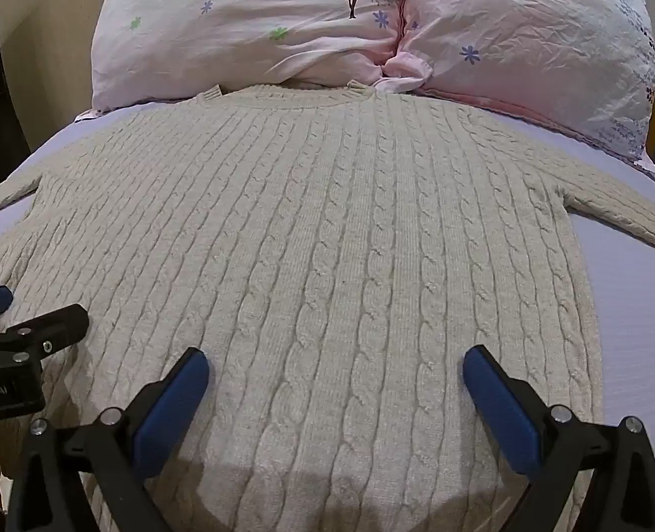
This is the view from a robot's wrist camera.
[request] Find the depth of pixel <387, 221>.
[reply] 18.1 centimetres
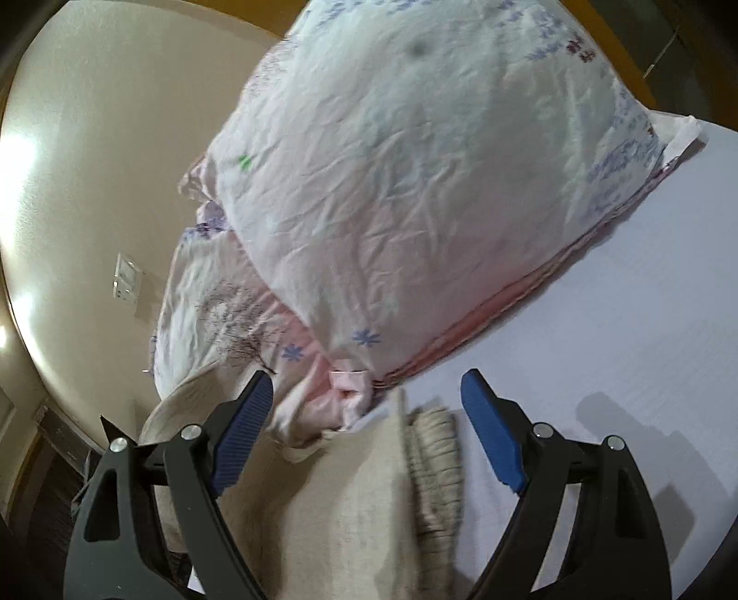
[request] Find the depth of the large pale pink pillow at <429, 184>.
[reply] 17.3 centimetres
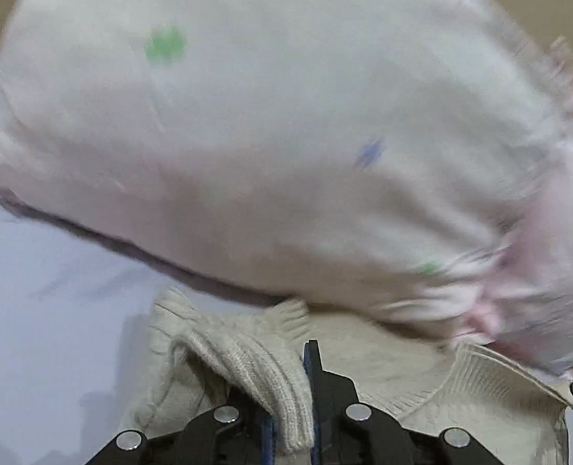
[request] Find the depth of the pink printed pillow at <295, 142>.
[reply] 17.1 centimetres
